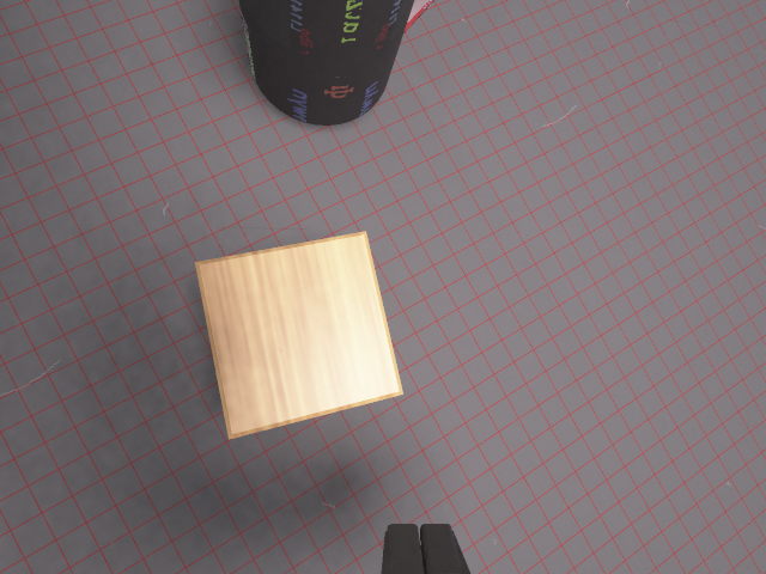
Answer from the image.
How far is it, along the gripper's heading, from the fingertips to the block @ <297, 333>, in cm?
The along-axis distance from the fingertips to the block @ <297, 333> works out to 2.3cm.
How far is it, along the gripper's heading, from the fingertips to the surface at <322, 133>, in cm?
The along-axis distance from the fingertips to the surface at <322, 133> works out to 9.7cm.
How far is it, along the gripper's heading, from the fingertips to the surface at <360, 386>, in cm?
The along-axis distance from the fingertips to the surface at <360, 386> works out to 2.3cm.
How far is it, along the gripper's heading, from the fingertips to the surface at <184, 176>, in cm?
The along-axis distance from the fingertips to the surface at <184, 176> works out to 8.2cm.
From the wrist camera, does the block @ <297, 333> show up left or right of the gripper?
To reach the block @ <297, 333>, the hand has to go left.
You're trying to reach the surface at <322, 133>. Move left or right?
In this image, the surface at <322, 133> sits on the gripper's left.
